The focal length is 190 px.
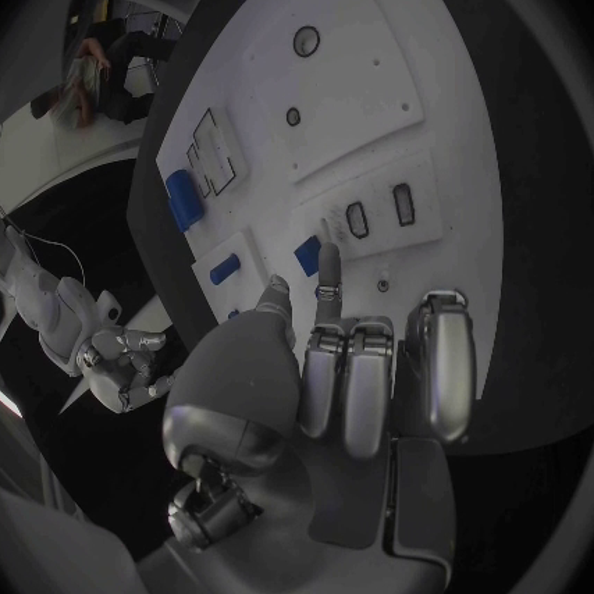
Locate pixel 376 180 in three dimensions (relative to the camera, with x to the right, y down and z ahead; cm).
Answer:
(5.5, -6.4, 11.6)

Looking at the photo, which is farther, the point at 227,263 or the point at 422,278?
the point at 227,263

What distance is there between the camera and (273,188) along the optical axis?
16.8 centimetres

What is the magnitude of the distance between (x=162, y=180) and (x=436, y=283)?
1.332 ft

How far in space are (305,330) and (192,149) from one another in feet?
0.728

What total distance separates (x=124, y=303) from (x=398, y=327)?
1.616 m

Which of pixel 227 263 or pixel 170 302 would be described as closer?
pixel 227 263

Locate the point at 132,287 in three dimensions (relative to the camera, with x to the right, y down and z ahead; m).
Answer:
(-1.242, -0.064, 1.119)

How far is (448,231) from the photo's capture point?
0.359ft

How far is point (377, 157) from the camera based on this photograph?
11.5cm

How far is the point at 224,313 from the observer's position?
0.290m

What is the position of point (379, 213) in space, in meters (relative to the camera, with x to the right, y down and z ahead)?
(0.059, -0.048, 0.125)

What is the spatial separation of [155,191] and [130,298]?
1.266 meters

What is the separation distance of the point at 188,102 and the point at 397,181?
9.61 inches

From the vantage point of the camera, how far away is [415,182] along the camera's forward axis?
0.103m

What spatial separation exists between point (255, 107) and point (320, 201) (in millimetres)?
94

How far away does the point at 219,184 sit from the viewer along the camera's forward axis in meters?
0.176

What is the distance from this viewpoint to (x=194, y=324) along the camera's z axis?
44.1 cm

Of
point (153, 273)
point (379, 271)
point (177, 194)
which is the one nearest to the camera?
point (379, 271)

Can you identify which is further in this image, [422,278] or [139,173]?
[139,173]

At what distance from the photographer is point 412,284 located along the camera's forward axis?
14.1 centimetres

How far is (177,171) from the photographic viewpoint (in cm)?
19.2

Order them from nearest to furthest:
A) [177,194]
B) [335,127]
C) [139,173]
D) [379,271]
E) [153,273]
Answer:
[335,127]
[379,271]
[177,194]
[139,173]
[153,273]
